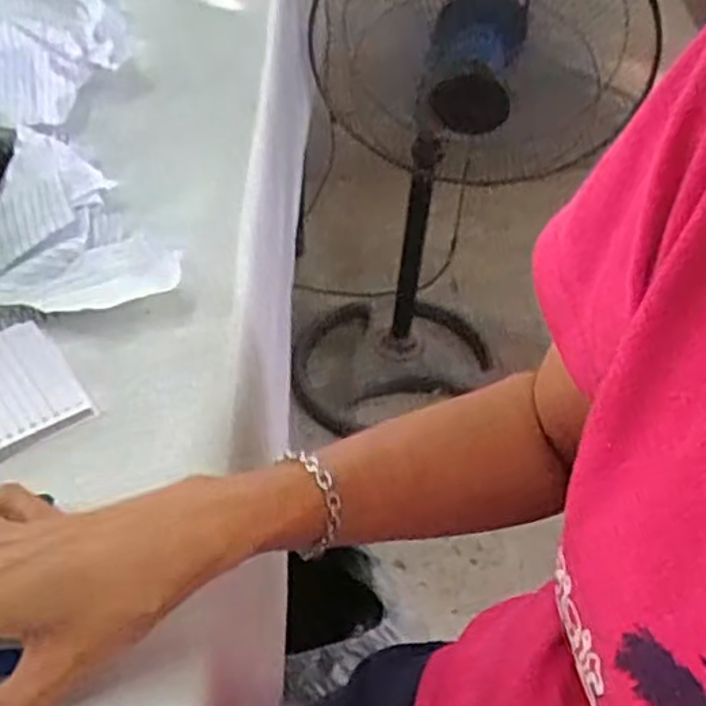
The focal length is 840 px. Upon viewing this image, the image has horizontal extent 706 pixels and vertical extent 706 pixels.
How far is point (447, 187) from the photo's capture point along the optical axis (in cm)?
122.8

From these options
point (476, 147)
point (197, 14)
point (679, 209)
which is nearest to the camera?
point (679, 209)

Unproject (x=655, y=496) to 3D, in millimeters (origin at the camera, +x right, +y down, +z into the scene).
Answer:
(100, 48, 280)

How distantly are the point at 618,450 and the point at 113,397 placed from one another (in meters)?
0.272

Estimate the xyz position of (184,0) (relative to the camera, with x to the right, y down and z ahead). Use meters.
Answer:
(-0.154, -0.319, 0.787)

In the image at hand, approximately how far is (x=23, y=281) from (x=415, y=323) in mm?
1014

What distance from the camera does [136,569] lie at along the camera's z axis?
30.7 cm

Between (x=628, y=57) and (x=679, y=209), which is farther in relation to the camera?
(x=628, y=57)

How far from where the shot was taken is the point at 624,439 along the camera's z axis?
0.956 ft

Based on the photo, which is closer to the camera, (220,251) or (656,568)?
(656,568)

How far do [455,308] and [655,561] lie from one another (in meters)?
1.230

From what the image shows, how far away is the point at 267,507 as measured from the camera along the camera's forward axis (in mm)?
328

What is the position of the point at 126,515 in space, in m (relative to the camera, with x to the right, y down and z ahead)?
(-0.089, 0.064, 0.322)

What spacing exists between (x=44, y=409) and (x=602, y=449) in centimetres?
28.2

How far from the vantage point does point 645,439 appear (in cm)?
28.2

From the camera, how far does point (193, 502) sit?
0.322 metres

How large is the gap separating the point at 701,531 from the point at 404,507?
0.522 feet

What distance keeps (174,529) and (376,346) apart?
1193 mm

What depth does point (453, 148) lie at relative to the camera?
3.820 ft

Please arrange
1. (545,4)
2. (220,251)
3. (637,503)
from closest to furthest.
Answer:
(637,503) → (220,251) → (545,4)

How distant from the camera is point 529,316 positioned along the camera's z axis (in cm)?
155.0

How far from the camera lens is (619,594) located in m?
0.292

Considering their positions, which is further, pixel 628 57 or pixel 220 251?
pixel 628 57
